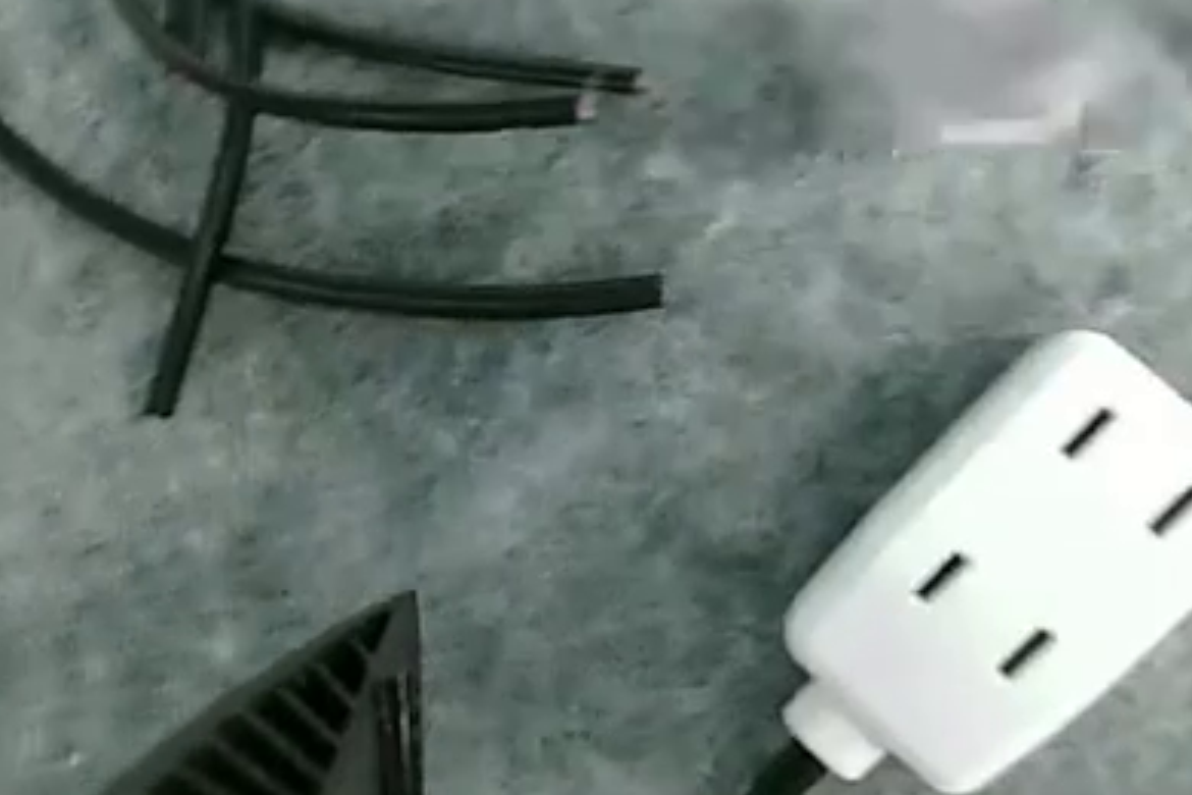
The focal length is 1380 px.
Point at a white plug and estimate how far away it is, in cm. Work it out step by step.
Position in the image: (1083, 512)
Edges: (829, 764), (1188, 405)
Span in pixels = sqrt((1188 - 829)^2 + (764 - 405)^2) = 508 px
Physical span: about 5.5 cm
Depth = focal length * physical span / span in pixels = 1380 * 5.5 / 508 = 14.9 cm
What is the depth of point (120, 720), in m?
0.187
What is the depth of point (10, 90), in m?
0.192
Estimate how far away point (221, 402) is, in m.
0.185
